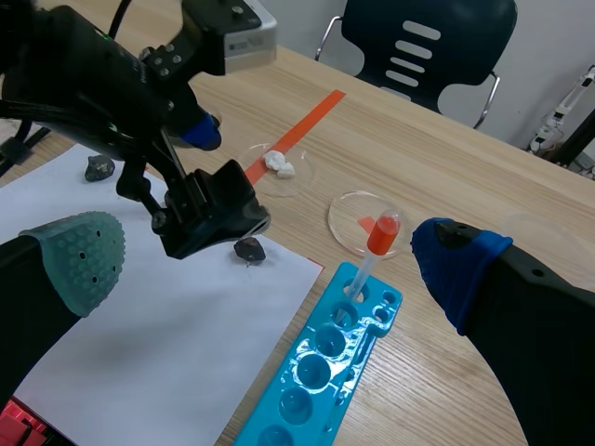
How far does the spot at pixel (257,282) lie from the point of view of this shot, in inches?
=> 12.9 inches
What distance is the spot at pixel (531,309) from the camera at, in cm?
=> 7.5 centimetres
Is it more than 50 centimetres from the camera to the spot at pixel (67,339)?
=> No
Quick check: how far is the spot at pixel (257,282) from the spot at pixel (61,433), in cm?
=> 17.0 centimetres
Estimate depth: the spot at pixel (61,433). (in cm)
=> 23.0 centimetres
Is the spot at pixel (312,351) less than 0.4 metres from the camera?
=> Yes
